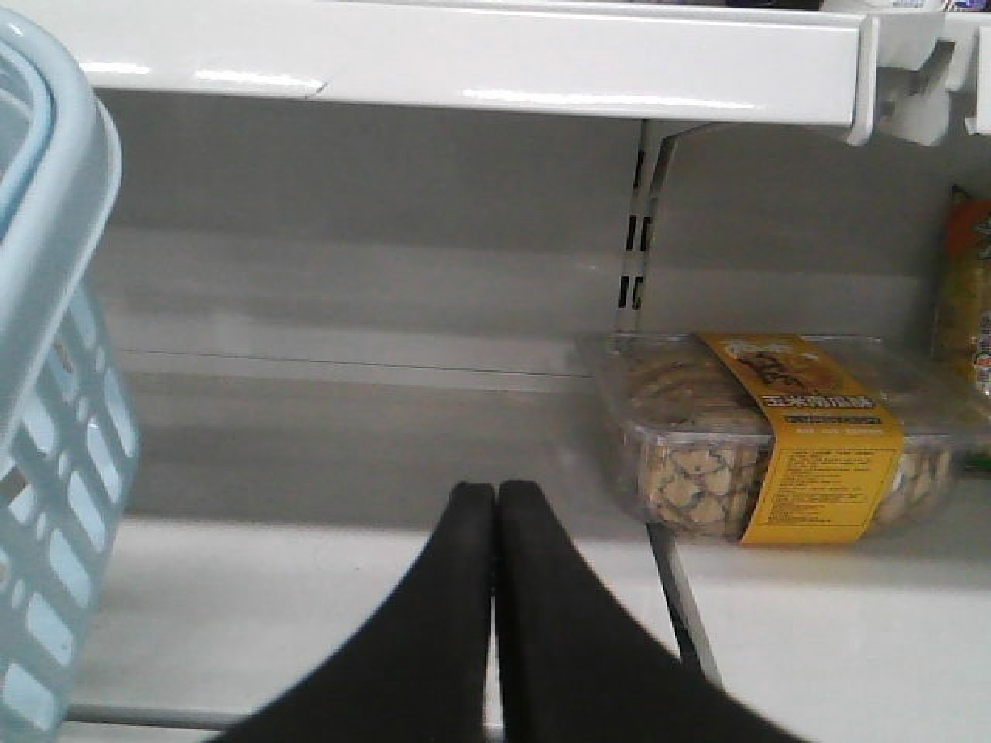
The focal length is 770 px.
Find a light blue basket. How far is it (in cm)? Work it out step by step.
Position in the image: (67, 424)
Edges: (68, 56), (68, 695)
Size in pixels = 695 − 56 = 639 px
Real size ≈ 17.0 cm
Depth = focal length × real size ÷ size in pixels = 770 × 17.0 ÷ 639 = 20.5 cm
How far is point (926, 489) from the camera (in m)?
0.45
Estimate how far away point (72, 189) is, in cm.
15.8
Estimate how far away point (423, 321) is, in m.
0.63
